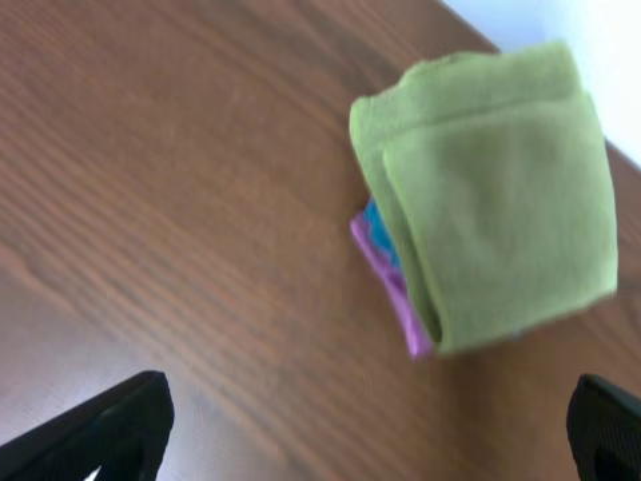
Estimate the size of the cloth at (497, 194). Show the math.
True size ~ 16.9 cm
Edge pixels: (448, 56), (543, 322)
Apparent size = sqrt((543 - 448)**2 + (322 - 56)**2) = 282 px
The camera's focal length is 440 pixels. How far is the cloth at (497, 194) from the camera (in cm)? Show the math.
Distance from the camera = focal length * true size / apparent size = 440 * 16.9 / 282 = 26.4 cm
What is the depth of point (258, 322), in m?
0.286
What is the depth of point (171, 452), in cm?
26.2
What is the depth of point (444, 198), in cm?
24.8
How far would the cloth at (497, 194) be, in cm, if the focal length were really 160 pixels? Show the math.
Distance from the camera = focal length * true size / apparent size = 160 * 16.9 / 282 = 9.6 cm
